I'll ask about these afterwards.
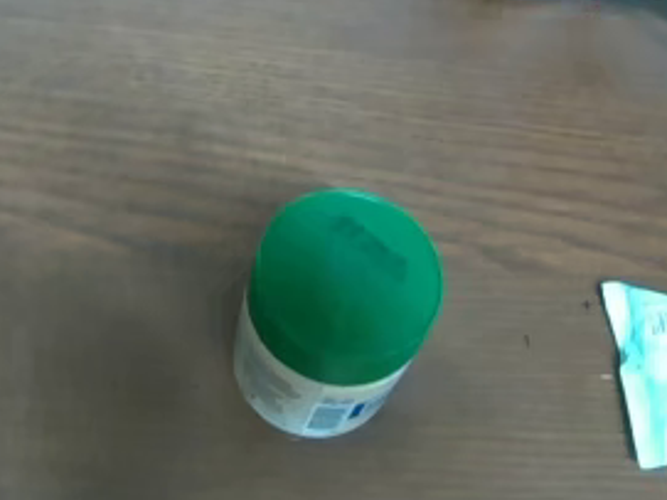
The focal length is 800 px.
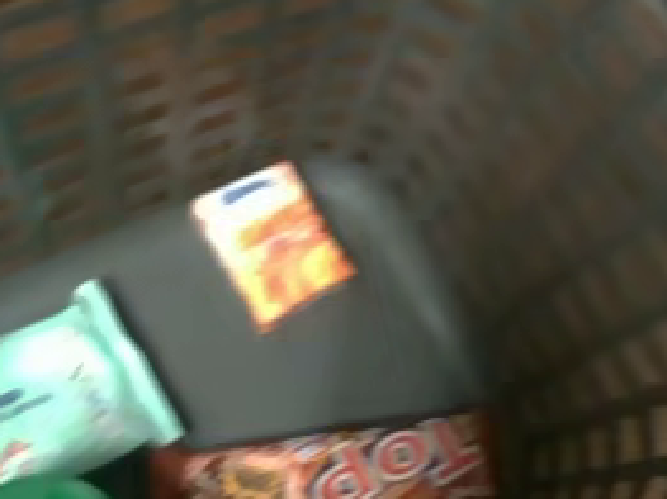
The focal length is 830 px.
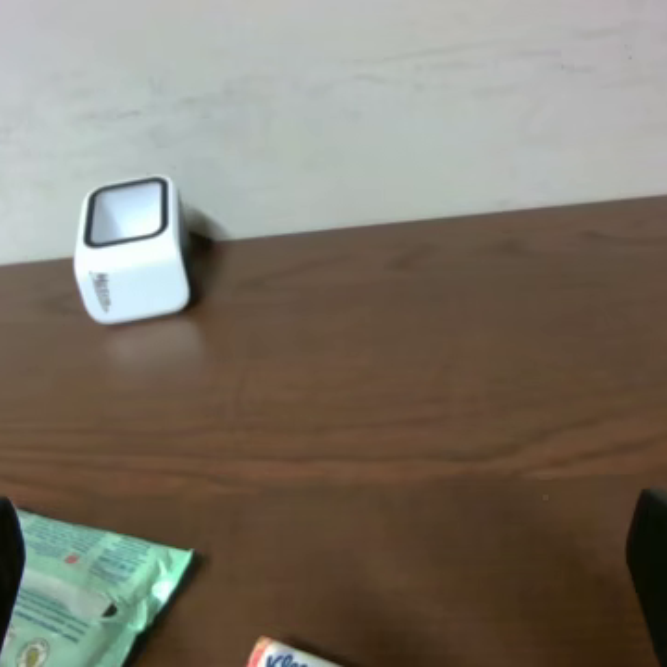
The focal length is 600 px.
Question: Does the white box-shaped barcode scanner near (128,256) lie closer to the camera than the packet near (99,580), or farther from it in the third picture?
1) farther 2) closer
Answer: 1

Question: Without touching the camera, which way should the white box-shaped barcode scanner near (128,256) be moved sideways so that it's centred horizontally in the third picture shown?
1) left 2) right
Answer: 2

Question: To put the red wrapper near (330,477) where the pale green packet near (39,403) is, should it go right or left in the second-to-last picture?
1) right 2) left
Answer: 2

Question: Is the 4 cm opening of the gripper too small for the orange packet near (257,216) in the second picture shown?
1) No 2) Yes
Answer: 2

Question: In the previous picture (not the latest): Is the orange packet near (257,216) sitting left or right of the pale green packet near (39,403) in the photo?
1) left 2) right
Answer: 2

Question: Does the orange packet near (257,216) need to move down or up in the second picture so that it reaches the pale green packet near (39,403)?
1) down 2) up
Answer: 1

